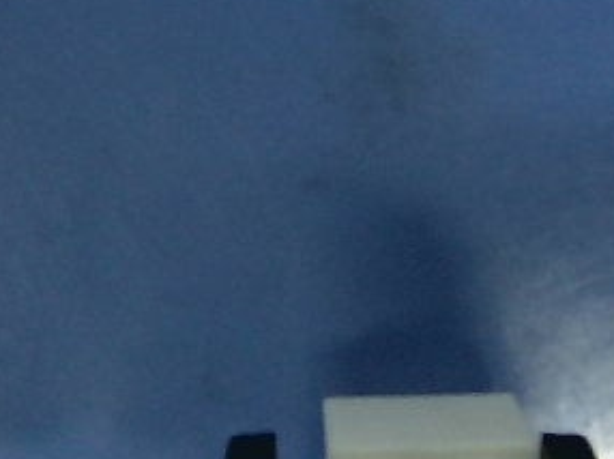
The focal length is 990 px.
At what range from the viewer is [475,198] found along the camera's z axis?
176 mm

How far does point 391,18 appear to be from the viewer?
0.172 m

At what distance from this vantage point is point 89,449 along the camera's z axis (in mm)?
179

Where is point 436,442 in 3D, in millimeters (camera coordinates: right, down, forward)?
(19, 31, 148)

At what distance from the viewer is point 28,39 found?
0.169 m

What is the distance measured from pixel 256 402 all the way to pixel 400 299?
31mm

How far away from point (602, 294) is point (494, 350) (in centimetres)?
2.2

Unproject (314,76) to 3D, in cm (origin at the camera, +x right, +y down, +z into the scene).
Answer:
(0.1, -2.7, 17.2)

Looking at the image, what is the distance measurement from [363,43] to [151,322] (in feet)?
0.201

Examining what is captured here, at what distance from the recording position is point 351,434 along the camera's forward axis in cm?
15.2

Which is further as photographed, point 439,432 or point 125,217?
point 125,217

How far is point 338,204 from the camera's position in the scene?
0.175 metres

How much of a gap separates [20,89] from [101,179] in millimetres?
21

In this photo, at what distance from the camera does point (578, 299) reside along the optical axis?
180 millimetres

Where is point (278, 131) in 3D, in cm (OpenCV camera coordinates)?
(-0.5, -1.7, 17.3)

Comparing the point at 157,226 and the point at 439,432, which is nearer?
the point at 439,432

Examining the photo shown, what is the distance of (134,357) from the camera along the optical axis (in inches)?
6.99

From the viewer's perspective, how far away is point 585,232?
0.584 feet

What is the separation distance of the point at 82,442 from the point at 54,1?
7.7 centimetres

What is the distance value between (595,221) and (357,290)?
0.147 feet

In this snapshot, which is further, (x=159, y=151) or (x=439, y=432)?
(x=159, y=151)
